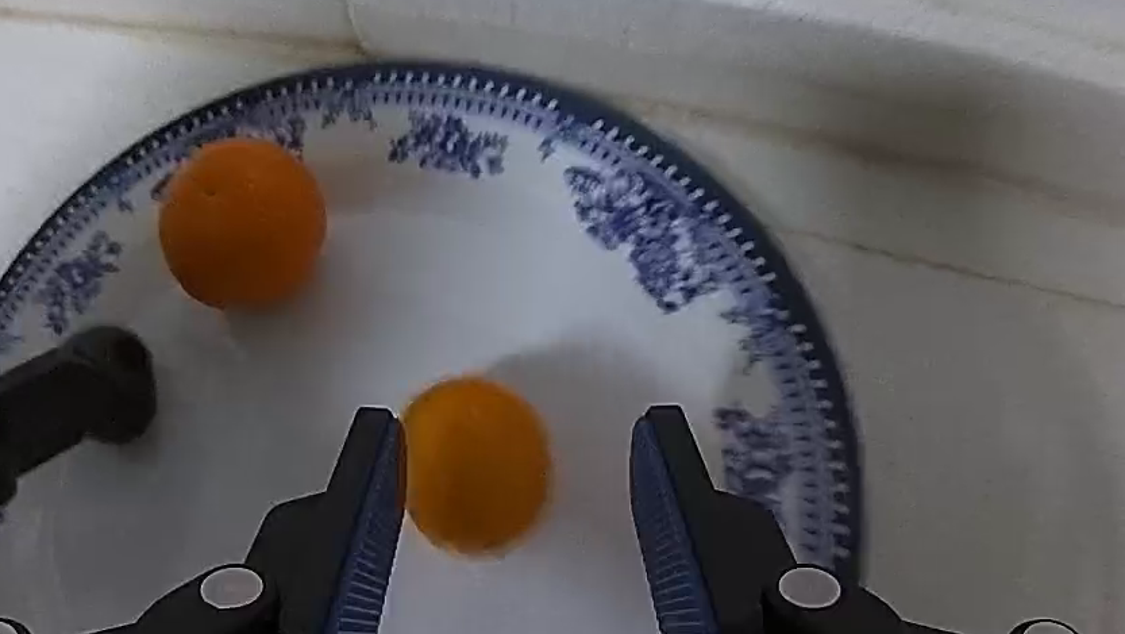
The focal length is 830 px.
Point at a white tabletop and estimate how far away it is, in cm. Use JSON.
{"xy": [1114, 427], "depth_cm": 15.7}
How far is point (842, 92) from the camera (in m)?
0.192
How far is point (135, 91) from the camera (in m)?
0.250
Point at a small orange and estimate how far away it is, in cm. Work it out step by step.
Location: (476, 464)
Edges: (473, 374), (483, 555)
Size in pixels = √((483 - 473)² + (555 - 374)²) = 181 px
Physical size ≈ 3.4 cm
Depth = focal length · physical size / size in pixels = 830 · 3.4 / 181 = 15.6 cm
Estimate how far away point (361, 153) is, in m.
0.212
